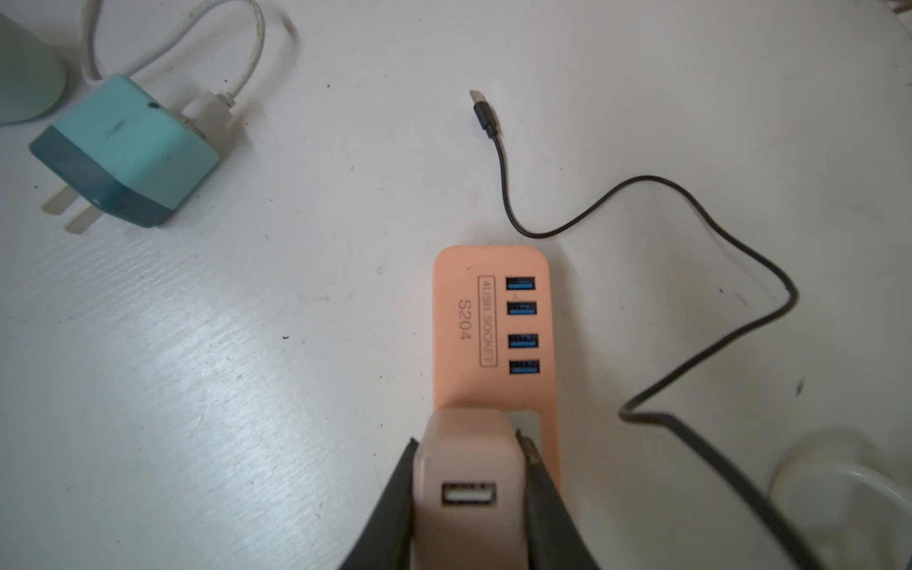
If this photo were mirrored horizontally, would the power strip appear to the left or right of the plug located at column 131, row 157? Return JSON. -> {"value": "left"}
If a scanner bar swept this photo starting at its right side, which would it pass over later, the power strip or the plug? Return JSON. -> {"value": "the plug"}
